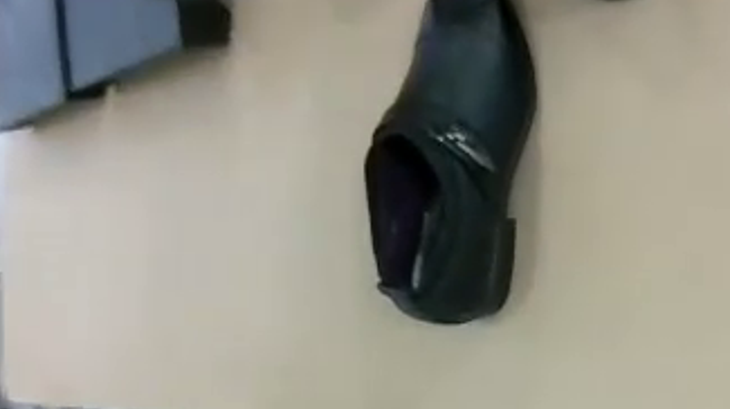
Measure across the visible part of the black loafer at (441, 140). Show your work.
Actual size ≈ 10.1 cm
Edges: (376, 131), (521, 152)
Apparent size = √((521 - 376)² + (152 - 131)²) = 147 px
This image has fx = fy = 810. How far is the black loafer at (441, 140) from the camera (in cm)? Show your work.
Depth = focal length · actual size / apparent size = 810 · 10.1 / 147 = 55.7 cm
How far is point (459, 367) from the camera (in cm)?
60.3
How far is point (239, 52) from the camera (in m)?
0.77
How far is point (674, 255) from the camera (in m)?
0.52
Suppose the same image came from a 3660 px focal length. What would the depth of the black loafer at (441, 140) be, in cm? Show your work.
Depth = focal length · actual size / apparent size = 3660 · 10.1 / 147 = 251.5 cm
